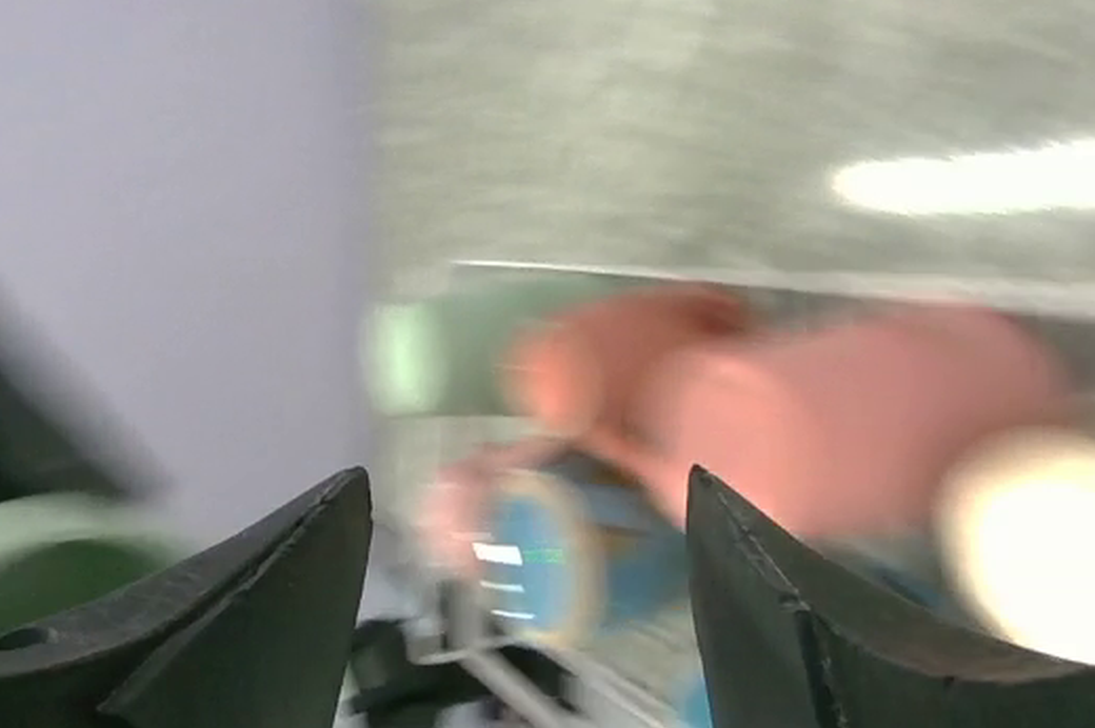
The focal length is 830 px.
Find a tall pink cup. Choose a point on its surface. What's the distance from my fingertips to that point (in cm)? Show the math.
Where the fingertips would meet: at (522, 489), depth ≈ 14.9 cm
Tall pink cup: at (839, 423), depth ≈ 23.2 cm
Forward = object depth - fingertip depth = 23.2 - 14.9 = 8.3 cm
Right of the fingertips ≈ 8.6 cm
Down from the fingertips ≈ -0.8 cm
Total distance = √(forward² + right² + down²) = √(8.3² + 8.6² + (-0.8)²) = 12.0 cm
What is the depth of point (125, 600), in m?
0.089
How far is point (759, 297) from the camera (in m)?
0.465
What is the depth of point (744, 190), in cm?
46.6
